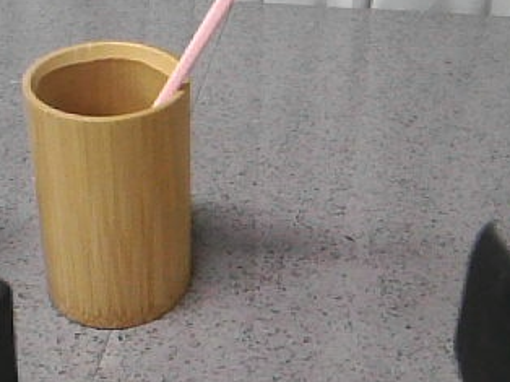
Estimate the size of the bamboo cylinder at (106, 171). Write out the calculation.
True span ≈ 15.0 cm
Opposite edges: (105, 42), (108, 327)
Apparent span = √((108 − 105)² + (327 − 42)²) = 285 px
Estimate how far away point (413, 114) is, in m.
0.618
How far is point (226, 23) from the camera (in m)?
0.765
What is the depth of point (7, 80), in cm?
66.6
